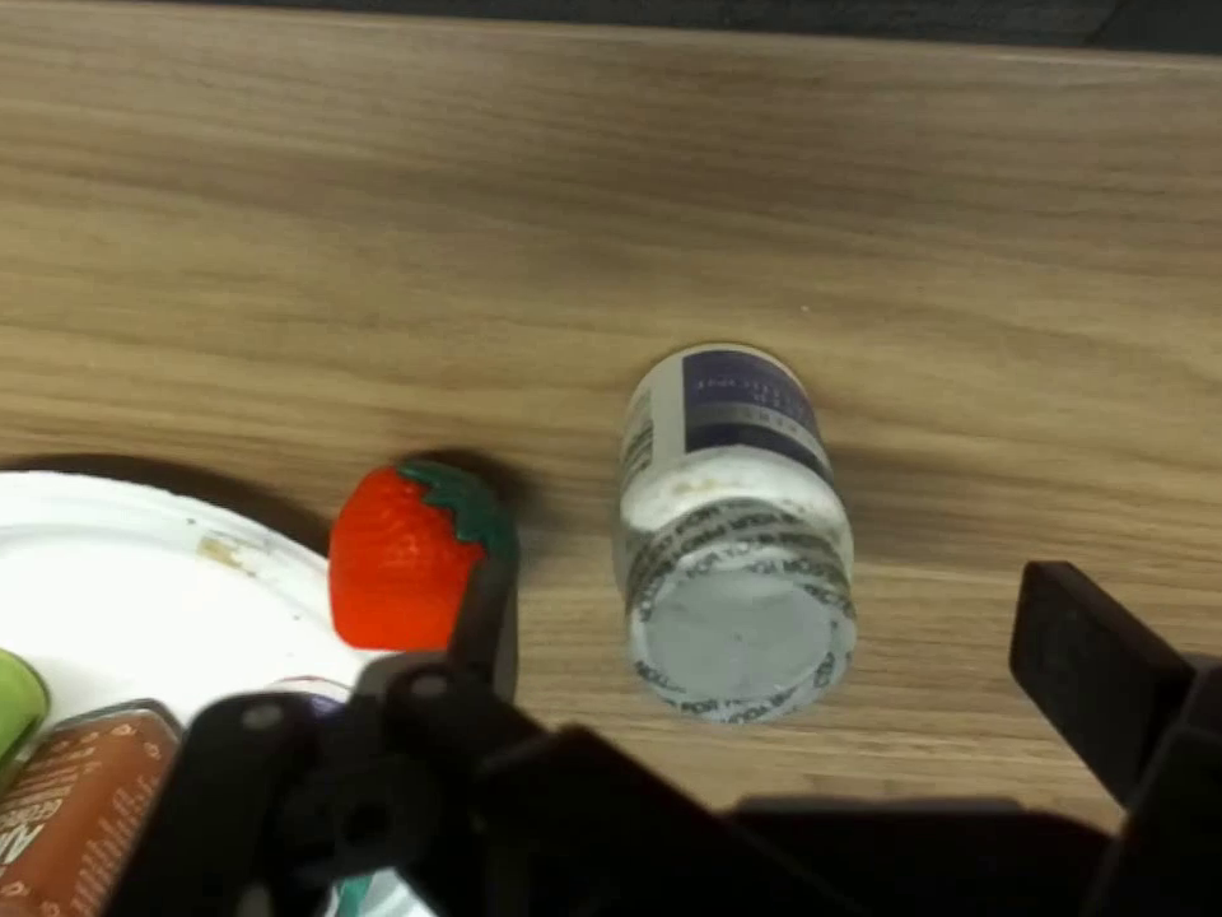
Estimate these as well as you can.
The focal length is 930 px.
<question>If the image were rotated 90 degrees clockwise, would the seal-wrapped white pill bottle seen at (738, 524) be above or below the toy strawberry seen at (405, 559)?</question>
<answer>below</answer>
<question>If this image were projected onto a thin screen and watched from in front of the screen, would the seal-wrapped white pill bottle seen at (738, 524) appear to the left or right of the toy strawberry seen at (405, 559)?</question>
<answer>right</answer>
